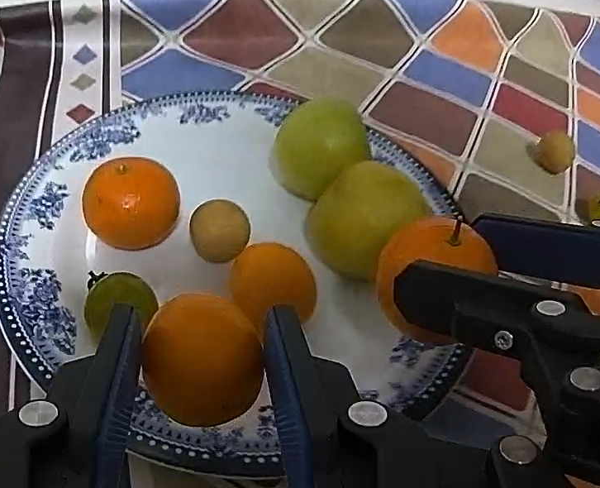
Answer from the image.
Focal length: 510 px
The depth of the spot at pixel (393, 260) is 0.155 meters.
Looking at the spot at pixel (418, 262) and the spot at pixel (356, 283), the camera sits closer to the spot at pixel (418, 262).
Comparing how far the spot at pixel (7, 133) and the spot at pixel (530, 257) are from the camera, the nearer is the spot at pixel (530, 257).
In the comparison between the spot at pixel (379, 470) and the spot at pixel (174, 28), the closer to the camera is the spot at pixel (379, 470).
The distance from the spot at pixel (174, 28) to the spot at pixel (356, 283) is 0.240 meters.
